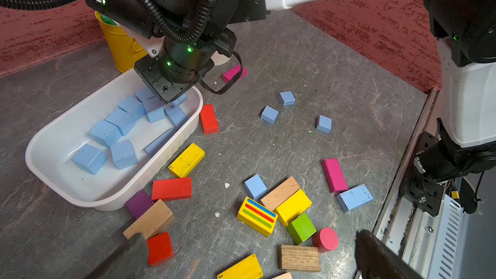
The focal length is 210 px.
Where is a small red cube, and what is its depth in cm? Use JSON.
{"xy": [208, 116], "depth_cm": 43.2}
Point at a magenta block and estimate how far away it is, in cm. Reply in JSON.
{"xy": [336, 179], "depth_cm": 39.6}
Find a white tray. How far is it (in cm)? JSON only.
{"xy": [76, 180], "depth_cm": 33.6}
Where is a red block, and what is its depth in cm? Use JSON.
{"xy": [160, 244], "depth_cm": 28.4}
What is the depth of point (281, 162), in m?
0.416
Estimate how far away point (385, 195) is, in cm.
41.4
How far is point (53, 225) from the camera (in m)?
0.301
